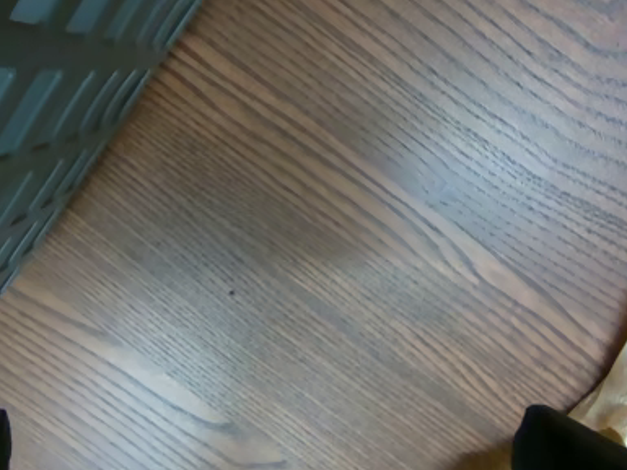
Question: I need the actual distance from the point at column 189, row 57 to the point at column 267, row 402, not the on-screen one. In m, please. Return JSON.
Answer: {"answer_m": 0.190}

Question: please estimate depth for the point at column 135, row 158
In m, please. Return JSON.
Answer: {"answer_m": 0.267}

Question: Camera-to-point at column 209, row 347 range in m? Return JSON.
Answer: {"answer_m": 0.290}

Question: Let me know the depth of the point at column 393, row 366. In m, please. Return JSON.
Answer: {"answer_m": 0.288}

Question: How far does the point at column 267, row 402 lie from the point of view of this shot in m? Return JSON.
Answer: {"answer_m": 0.296}

Question: From the camera's point of view, is the point at column 189, row 57 more than 0.49 m away? Return JSON.
Answer: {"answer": false}

Question: What is the distance between the camera and the point at column 7, row 304 in m? Return JSON.
Answer: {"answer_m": 0.289}

